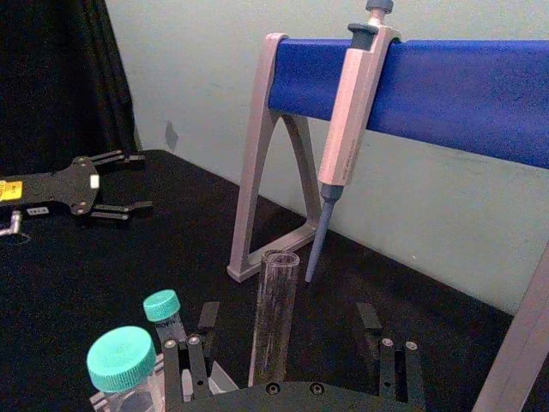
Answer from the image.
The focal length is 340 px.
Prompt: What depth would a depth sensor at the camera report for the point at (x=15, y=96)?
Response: 31.3 inches

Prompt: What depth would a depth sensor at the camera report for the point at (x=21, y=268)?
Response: 18.1 inches

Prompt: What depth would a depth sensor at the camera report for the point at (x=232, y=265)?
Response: 16.8 inches

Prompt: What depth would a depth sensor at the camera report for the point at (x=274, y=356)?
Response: 6.4 inches

